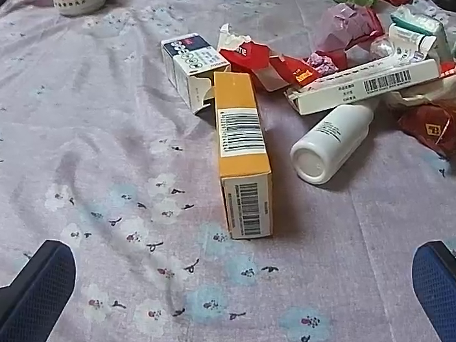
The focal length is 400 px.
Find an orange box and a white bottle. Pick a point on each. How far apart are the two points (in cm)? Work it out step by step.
Orange box: at (242, 158), depth ≈ 19.3 cm
White bottle: at (331, 139), depth ≈ 23.7 cm
Gap across the image ≈ 5.4 cm
Depth gap = 23.7 - 19.3 = 4.4 cm
Straight-line distance = √(gap across the image² + depth gap²) = √(5.4² + 4.4²) = 7.0 cm
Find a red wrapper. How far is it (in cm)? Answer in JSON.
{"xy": [444, 128], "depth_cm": 24.2}
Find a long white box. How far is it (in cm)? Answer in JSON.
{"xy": [368, 85], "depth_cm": 27.3}
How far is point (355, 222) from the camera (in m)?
0.219
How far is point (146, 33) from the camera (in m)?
0.443
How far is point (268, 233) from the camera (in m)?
0.207
